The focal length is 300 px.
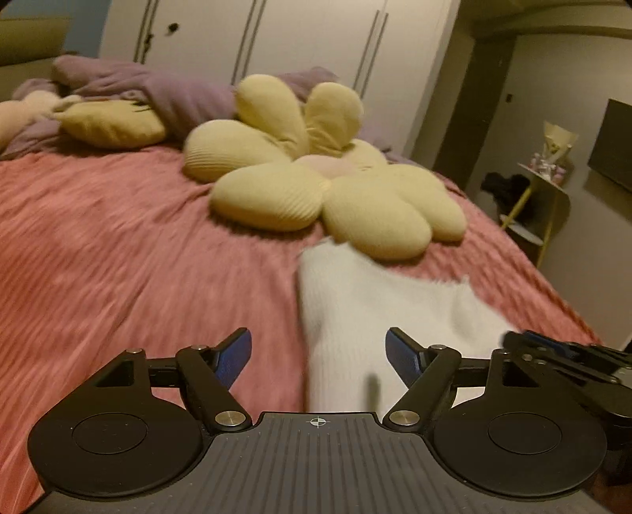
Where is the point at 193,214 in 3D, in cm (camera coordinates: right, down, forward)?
(-16.4, -6.3, 36.6)

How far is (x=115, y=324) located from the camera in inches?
7.79

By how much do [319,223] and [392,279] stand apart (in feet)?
0.54

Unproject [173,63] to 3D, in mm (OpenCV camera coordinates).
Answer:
(-995, -1376, 1530)

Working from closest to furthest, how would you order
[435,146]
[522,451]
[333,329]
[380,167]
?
[522,451] → [333,329] → [380,167] → [435,146]

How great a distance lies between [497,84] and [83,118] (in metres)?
3.52

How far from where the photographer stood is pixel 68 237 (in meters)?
0.26

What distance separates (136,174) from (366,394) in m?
0.50

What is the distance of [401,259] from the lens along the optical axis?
15.05 inches

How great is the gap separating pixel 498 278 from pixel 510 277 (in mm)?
44

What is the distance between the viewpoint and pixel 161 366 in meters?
0.09

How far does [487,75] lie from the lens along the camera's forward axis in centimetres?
252.6

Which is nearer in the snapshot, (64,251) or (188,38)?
(64,251)

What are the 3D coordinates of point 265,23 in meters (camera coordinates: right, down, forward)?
(-0.336, -1.568, 1.453)

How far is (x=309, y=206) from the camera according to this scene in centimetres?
38.5

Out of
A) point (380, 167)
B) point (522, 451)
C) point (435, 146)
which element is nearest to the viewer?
point (522, 451)

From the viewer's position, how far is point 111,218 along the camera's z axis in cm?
31.7

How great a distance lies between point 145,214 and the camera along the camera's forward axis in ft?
1.12

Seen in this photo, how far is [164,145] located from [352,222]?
1.596ft

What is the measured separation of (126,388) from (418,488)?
0.08 metres

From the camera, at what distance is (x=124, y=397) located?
0.06m

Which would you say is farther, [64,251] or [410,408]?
[64,251]

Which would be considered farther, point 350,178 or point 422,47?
point 422,47
